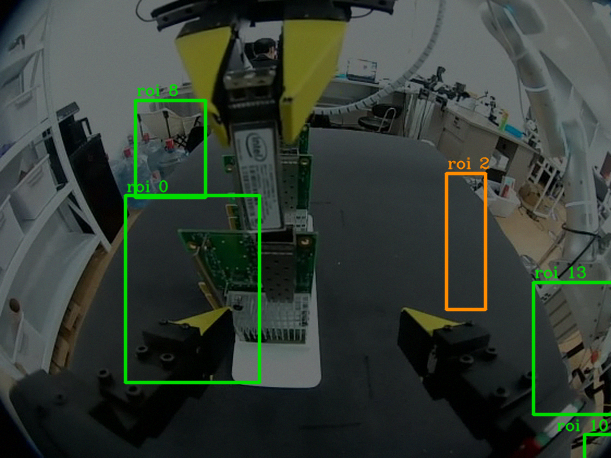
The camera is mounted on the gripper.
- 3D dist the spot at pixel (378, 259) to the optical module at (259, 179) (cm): 24.5
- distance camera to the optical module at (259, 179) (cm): 7.2
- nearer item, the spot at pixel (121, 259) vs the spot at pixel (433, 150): spot at pixel (121, 259)
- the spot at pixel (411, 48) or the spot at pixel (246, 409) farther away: spot at pixel (411, 48)
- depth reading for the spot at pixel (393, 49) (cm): 202.9
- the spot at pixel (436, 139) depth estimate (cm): 184.9
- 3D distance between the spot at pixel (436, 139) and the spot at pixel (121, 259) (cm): 239.5
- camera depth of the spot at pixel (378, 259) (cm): 28.5
